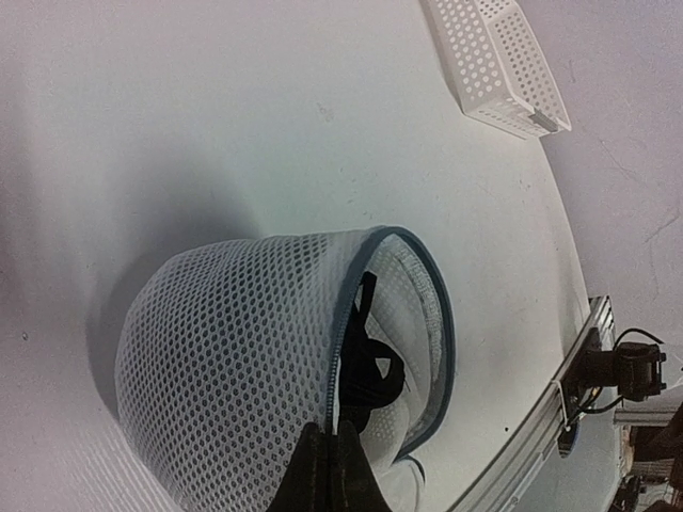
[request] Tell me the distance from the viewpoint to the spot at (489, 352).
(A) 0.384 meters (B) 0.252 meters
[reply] A
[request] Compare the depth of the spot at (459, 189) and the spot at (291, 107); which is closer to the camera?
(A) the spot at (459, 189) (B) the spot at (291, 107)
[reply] B
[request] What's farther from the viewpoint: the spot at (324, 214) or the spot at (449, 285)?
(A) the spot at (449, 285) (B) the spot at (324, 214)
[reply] A
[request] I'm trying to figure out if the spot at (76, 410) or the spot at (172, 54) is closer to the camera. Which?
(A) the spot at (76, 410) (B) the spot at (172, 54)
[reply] A
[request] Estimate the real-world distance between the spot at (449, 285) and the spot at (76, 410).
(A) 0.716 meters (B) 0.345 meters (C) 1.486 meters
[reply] B
